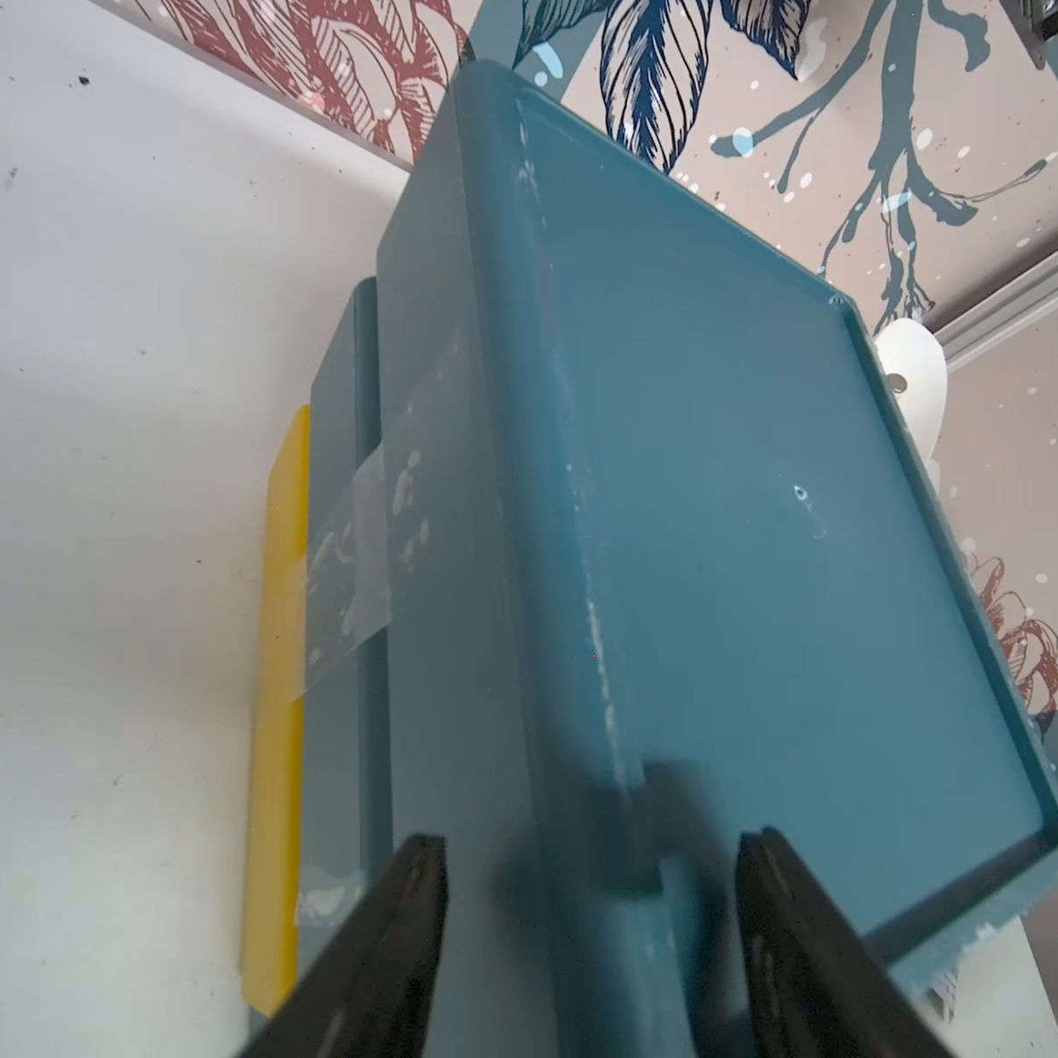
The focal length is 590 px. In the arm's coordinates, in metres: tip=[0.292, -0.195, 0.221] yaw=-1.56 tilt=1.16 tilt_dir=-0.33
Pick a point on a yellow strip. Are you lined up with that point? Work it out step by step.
Yellow strip: pixel (260, 967)
Where the gripper would land if it went straight down: (594, 852)
Offset right in the picture ≈ -0.006 m
Offset up in the picture ≈ -0.021 m
Picture right, in the arm's axes = (cos(yaw), sin(yaw)) = (cos(-1.56), sin(-1.56)) = (0.011, -1.000)
Picture up, in the arm's axes = (-sin(yaw), cos(yaw)) = (1.000, 0.011)
Move = offset right × picture right + offset up × picture up = -0.006 × (0.011, -1.000) + (-0.021) × (1.000, 0.011) = (-0.021, 0.006) m
Goal = tip + move = (0.292, -0.195) + (-0.021, 0.006) = (0.271, -0.189) m
Distance to move = √((-0.021)² + 0.006²) = 0.022 m
Lined up (within 0.02 m)? 0.022 ≥ 0.02, so no
